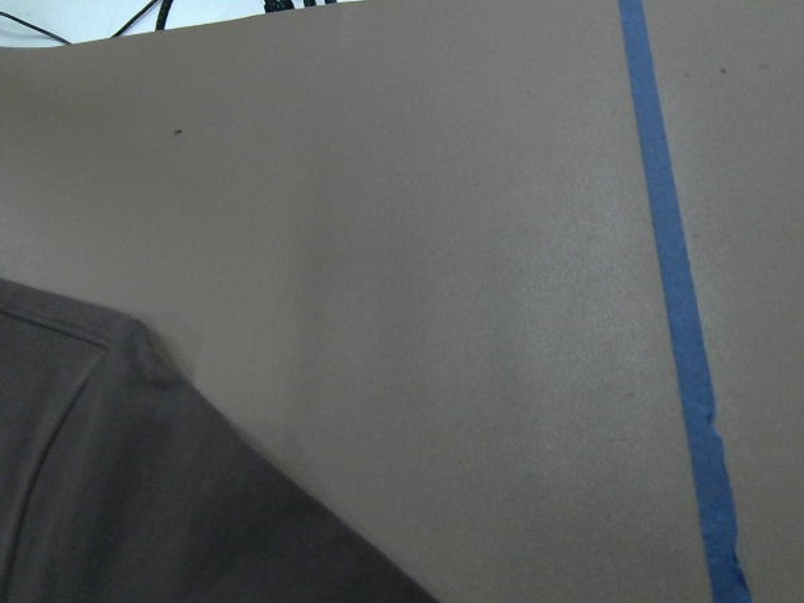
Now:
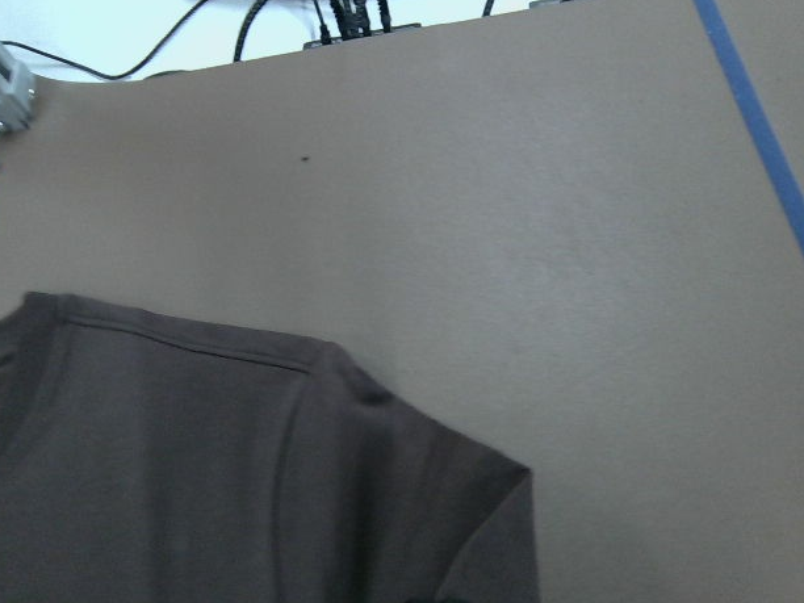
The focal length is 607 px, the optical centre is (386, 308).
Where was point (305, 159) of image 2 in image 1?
[178, 133]
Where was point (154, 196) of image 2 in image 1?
[30, 159]
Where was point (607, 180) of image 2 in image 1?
[468, 174]
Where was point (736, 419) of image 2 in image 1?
[531, 454]
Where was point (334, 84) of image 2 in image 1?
[226, 58]
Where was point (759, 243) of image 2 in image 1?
[614, 257]
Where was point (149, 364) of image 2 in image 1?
out of view
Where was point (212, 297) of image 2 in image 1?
[49, 264]
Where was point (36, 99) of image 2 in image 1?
out of view
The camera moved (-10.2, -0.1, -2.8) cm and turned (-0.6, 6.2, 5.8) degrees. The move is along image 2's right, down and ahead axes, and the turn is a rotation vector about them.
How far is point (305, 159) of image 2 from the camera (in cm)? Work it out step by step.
Same point in image 1: (178, 133)
Lens distortion: small
Corrected for the turn = (178, 133) rotated by (0.6, -6.2, -5.8) degrees = (83, 144)
Disparity in x = 83 - 305 = -222 px
Pixels from centre = 83 - 386 = -303 px
Depth = (focal length · move right - pixels from centre · move ahead) / disparity = (607 · (-10.2) - (-303) · (-2.8)) / (-222) = (-6191.4 - 848.4) / (-222) = -7039.8 / (-222) = 31.7 cm
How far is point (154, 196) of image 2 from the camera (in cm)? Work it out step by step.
Same point in image 1: (30, 159)
Lens distortion: small
Corrected for the turn = (30, 159) rotated by (0.6, -6.2, -5.8) degrees = (-81, 184)
Disparity in x = -81 - 154 = -235 px
Pixels from centre = -81 - 386 = -467 px
Depth = (focal length · move right - pixels from centre · move ahead) / disparity = (607 · (-10.2) - (-467) · (-2.8)) / (-235) = (-6191.4 - 1307.6) / (-235) = -7499 / (-235) = 31.9 cm
